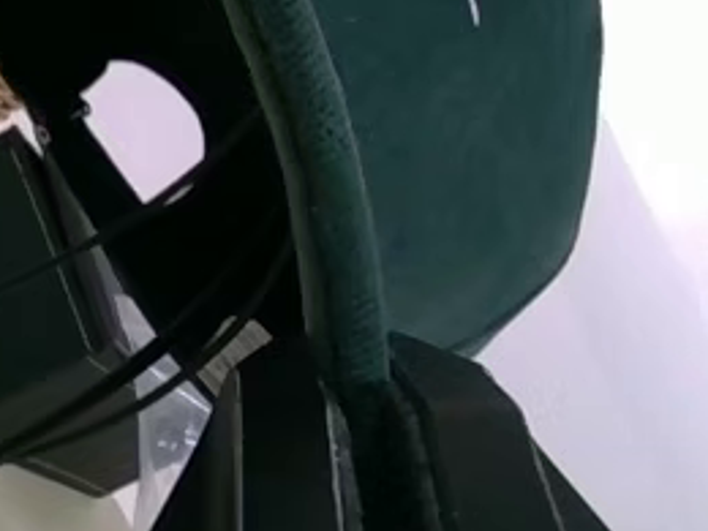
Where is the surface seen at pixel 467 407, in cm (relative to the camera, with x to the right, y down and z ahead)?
(0.8, 1.0, 8.0)

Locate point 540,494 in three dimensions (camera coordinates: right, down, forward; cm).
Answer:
(1.2, 1.5, 7.2)

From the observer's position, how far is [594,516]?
0.072 m

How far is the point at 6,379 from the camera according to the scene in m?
0.422

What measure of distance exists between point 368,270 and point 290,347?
0.010 m

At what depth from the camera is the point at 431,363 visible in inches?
3.45

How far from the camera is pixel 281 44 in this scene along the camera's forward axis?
84 mm

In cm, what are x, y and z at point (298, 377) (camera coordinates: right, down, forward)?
(-0.5, 0.9, 8.6)

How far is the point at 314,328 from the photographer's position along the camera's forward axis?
0.088 m

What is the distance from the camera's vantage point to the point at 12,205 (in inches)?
16.83

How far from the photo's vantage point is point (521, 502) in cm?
7.1

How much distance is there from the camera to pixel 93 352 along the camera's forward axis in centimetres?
42.2

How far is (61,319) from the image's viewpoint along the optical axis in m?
0.420
